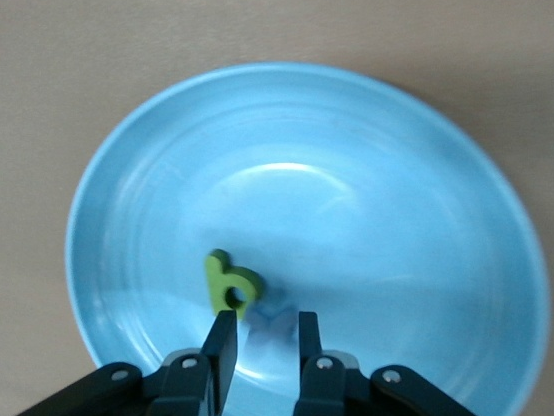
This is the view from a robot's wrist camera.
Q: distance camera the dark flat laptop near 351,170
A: Dark flat laptop not found
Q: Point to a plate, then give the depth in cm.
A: 367,158, 15.4 cm
